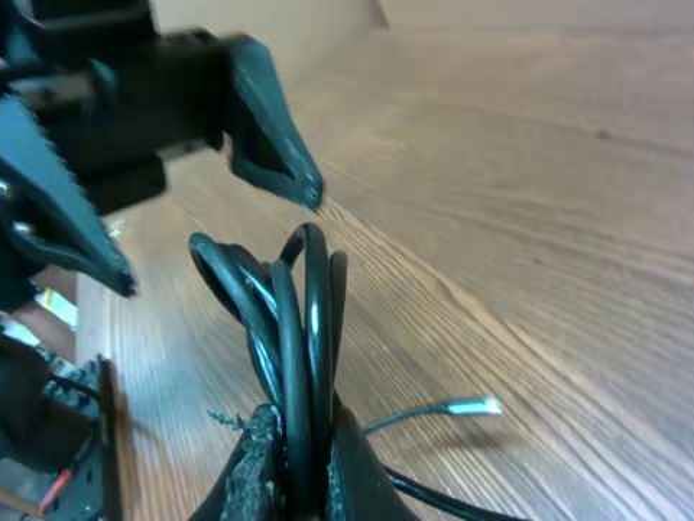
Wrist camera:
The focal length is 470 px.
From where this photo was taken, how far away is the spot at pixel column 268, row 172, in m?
Its depth is about 0.210 metres.
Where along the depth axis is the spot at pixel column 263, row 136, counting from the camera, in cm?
Around 20.1 centimetres.
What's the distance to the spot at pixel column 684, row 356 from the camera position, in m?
Looks like 0.296 metres.
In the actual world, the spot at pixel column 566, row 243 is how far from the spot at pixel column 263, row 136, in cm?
About 29.2 centimetres.
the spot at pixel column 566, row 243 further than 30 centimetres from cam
yes
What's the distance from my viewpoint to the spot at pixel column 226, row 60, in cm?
Estimated at 20.3 centimetres.
